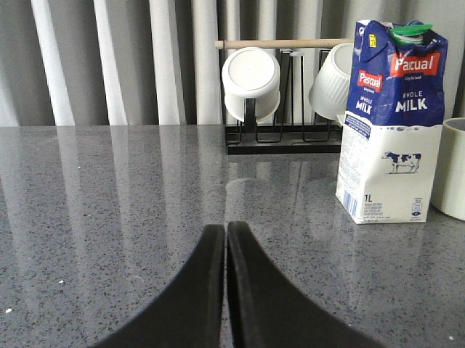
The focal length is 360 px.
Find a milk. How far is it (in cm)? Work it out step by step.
Pixel: (393, 123)
Edges: (344, 118), (441, 130)
Size in the image = √((441 - 344)² + (130 - 118)²) = 98 px
Physical size ≈ 9.6 cm
Depth = focal length × physical size / size in the image = 360 × 9.6 / 98 = 35.3 cm
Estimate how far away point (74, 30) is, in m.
0.723
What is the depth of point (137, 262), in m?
0.321
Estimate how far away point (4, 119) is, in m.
0.775
